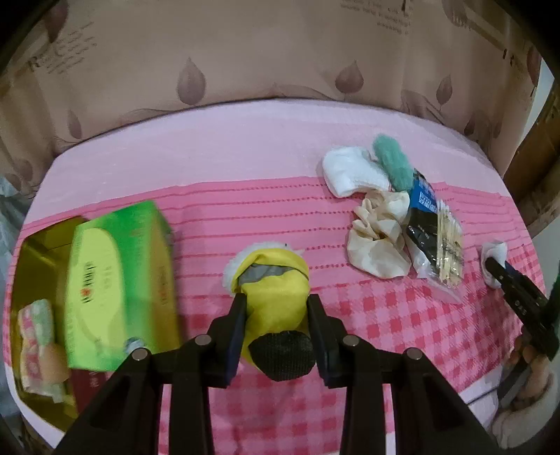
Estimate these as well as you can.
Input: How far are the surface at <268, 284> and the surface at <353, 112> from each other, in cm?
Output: 38.7 centimetres
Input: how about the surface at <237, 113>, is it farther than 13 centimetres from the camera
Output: yes
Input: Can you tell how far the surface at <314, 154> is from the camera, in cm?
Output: 27.6 centimetres
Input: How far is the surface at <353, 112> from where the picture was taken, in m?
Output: 0.342 metres
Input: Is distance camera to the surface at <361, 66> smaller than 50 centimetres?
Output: yes
